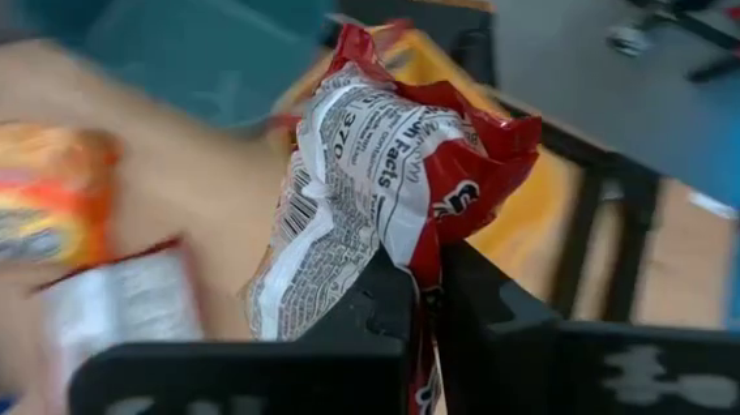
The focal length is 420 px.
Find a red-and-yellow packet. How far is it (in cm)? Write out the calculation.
Location: (33, 167)
Opposite edges: (36, 261), (38, 124)
Size in pixels = √((38 − 36)² + (261 − 124)²) = 137 px
Physical size ≈ 10.5 cm
Distance from the camera = focal length × physical size ÷ size in pixels = 420 × 10.5 ÷ 137 = 32.2 cm
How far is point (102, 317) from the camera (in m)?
0.299
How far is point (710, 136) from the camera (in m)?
1.577
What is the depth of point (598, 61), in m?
1.550
